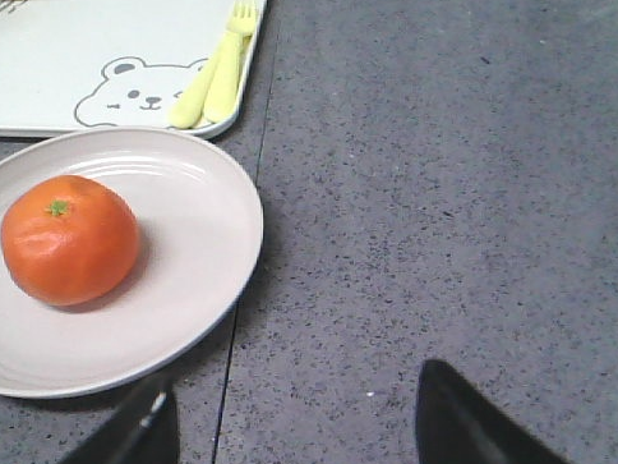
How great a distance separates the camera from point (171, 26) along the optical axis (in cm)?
56.0

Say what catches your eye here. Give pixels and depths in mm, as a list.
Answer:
- plate (194, 244): 373 mm
- orange (69, 239): 326 mm

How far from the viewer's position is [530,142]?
0.417 m

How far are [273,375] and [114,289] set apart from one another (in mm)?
111

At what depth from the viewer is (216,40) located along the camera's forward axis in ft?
1.762

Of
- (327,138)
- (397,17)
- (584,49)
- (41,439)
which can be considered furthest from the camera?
(397,17)

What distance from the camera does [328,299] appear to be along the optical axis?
339 mm

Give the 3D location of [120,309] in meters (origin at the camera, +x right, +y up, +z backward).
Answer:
(-0.104, -0.043, -0.345)

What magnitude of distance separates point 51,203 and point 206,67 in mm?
207

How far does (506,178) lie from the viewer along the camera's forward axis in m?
0.395

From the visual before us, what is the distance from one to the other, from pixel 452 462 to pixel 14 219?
30.6 cm

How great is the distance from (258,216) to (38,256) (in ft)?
0.383

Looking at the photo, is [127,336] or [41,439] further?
[127,336]

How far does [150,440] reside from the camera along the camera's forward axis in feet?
0.308

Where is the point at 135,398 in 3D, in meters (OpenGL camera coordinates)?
(-0.028, -0.027, -0.100)

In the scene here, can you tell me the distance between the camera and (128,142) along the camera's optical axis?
431mm

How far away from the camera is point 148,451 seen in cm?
9.3

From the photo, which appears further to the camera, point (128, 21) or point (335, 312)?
point (128, 21)
